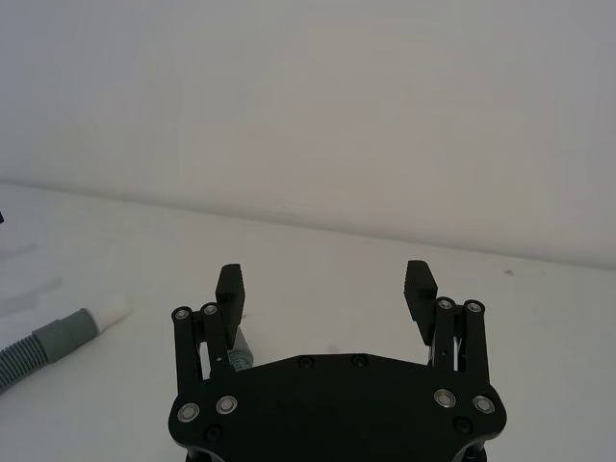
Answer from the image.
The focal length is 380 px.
* **viewer distance to point (567,411) (inches):** 9.9
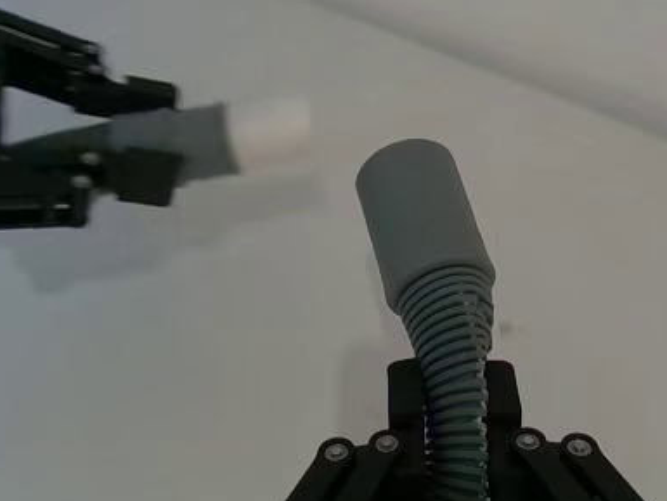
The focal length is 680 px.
* **viewer distance to point (118,217) (inches):** 11.9
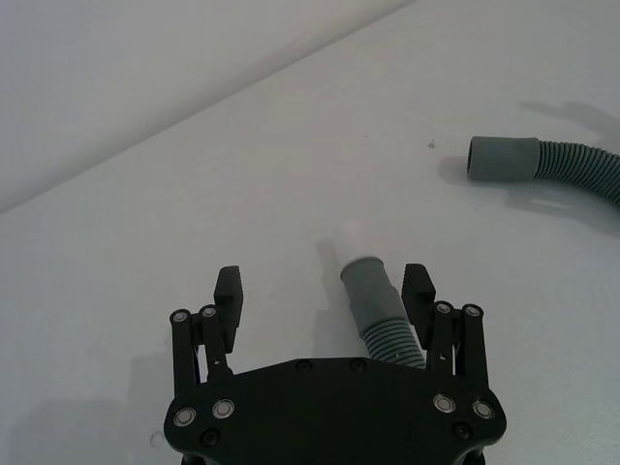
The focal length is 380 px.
* **viewer distance to point (183,214) (inches):** 11.6
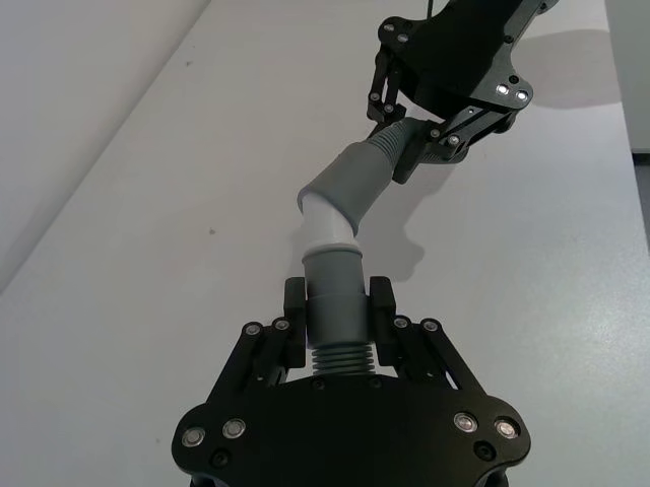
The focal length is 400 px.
* **viewer distance to point (379,381) (inches):** 4.7
